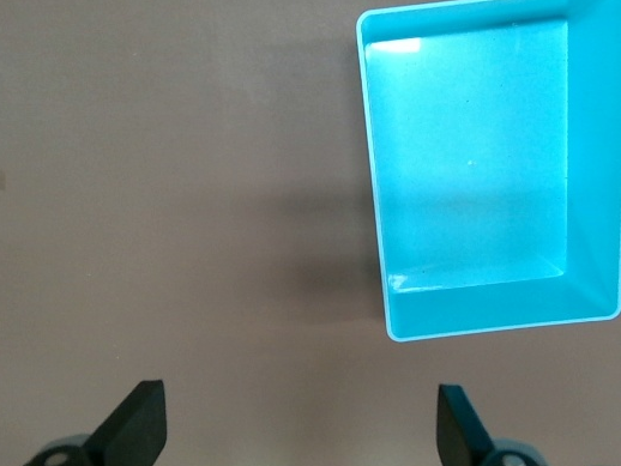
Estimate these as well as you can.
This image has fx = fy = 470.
what depth is pixel (260, 451) at
I need it in mm. A rough figure will do. 636 millimetres.
How far does pixel (354, 137) lie from the point of view of this shot? I need it in mm. A rough figure will do. 521 millimetres.
For this image, determine the depth of pixel (224, 164). I need it in mm. A rough figure will do. 539 millimetres.
Length of the straight line joining pixel (584, 224) and pixel (550, 151)? I need it in mm. A rough figure will do. 90 millimetres.
What's the as-the-crow-flies distance from pixel (152, 283) to pixel (95, 42)? I need it in mm. A rough figure will do. 282 millimetres.
